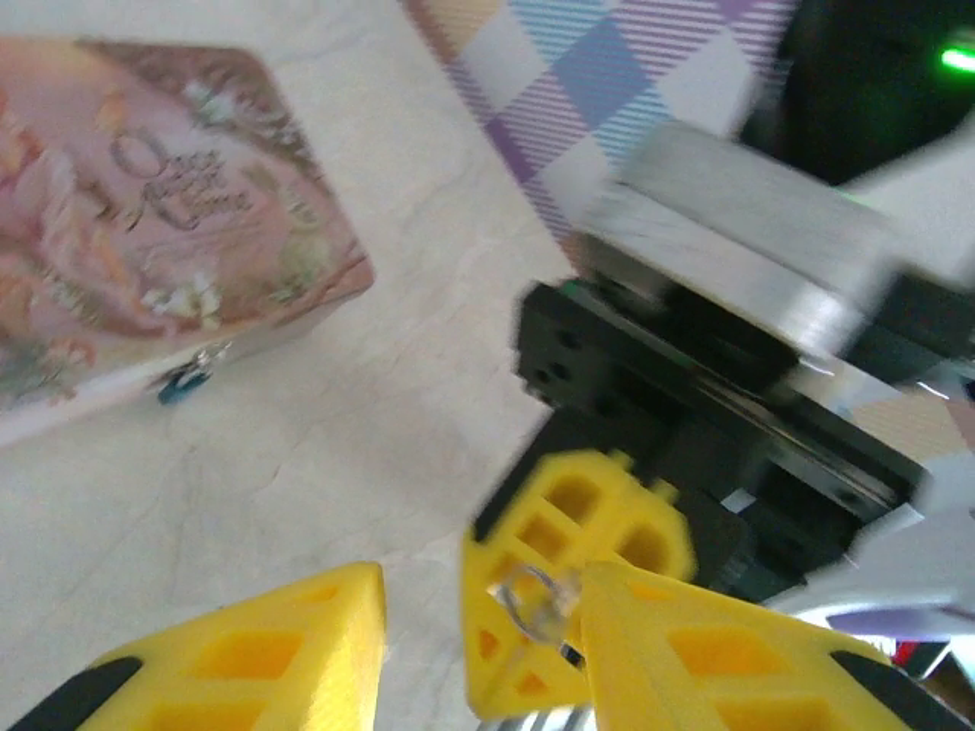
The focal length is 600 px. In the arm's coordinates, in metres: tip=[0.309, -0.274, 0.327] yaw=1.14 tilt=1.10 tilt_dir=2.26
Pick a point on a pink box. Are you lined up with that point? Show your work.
Pink box: at (153, 215)
Going straight down, the gripper lands at: (88, 654)
Gap right in the image: about -0.039 m (as if seen from straight overhead; perspective puts the point's pixel right of the landing spot)
Gap up in the image: about 0.204 m
Image right, in the arm's axes = (cos(yaw), sin(yaw)) = (cos(1.14), sin(1.14)) = (0.418, 0.909)
Image up, in the arm's axes = (-sin(yaw), cos(yaw)) = (-0.909, 0.418)
Move = gap right * image right + gap up * image up = -0.039 * (0.418, 0.909) + 0.204 * (-0.909, 0.418) = (-0.202, 0.050) m
Goal = tip + move = (0.309, -0.274) + (-0.202, 0.050) = (0.107, -0.224) m
Length of the move = sqrt((-0.202)^2 + 0.050^2) = 0.208 m
Lined up (within 0.02 m)? 0.208 >= 0.02, so no
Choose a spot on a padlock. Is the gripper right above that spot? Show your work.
Padlock: at (182, 381)
Going straight down, the gripper lands at: (88, 654)
Gap right in the image: about 0.003 m
Gap up in the image: about 0.135 m
Image right, in the arm's axes = (cos(yaw), sin(yaw)) = (cos(1.14), sin(1.14)) = (0.418, 0.909)
Image up, in the arm's axes = (-sin(yaw), cos(yaw)) = (-0.909, 0.418)
Move = gap right * image right + gap up * image up = 0.003 * (0.418, 0.909) + 0.135 * (-0.909, 0.418) = (-0.121, 0.059) m
Goal = tip + move = (0.309, -0.274) + (-0.121, 0.059) = (0.188, -0.215) m
Length of the move = sqrt((-0.121)^2 + 0.059^2) = 0.135 m
Lined up (within 0.02 m)? 0.135 >= 0.02, so no
